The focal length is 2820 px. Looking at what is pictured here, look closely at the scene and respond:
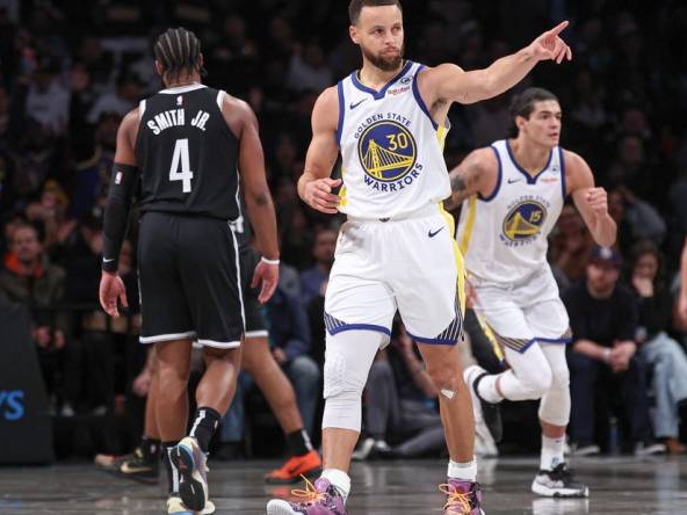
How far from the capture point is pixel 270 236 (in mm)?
12850

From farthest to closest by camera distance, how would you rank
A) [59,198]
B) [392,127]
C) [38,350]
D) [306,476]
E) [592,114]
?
[592,114] > [59,198] > [38,350] > [306,476] > [392,127]

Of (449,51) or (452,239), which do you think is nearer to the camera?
(452,239)

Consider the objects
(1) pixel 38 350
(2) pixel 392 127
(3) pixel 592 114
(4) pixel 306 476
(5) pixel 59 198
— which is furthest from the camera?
(3) pixel 592 114

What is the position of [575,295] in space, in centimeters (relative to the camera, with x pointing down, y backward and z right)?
(28, -2063, 169)

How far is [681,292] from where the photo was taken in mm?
20122

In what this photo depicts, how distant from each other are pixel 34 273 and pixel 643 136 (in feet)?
29.7

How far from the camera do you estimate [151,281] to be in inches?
487

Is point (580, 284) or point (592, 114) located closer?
point (580, 284)

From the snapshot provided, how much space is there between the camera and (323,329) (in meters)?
20.5

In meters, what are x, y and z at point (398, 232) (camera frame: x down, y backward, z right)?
(-0.10, -11.07, 0.22)

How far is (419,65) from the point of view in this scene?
11.3m

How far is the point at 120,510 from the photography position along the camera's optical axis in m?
12.9

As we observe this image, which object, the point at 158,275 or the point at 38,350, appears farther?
the point at 38,350

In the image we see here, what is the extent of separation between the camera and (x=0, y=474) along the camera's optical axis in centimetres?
1686

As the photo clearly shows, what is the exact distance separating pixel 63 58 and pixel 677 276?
6433 millimetres

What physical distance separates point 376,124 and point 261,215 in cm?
175

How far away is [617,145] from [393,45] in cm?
1639

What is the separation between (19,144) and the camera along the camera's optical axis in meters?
24.3

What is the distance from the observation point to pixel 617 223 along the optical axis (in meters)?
24.0

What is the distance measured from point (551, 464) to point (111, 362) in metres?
5.97

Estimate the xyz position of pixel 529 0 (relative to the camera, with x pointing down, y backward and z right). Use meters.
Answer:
(-2.82, -30.91, 2.04)

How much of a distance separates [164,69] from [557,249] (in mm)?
10204
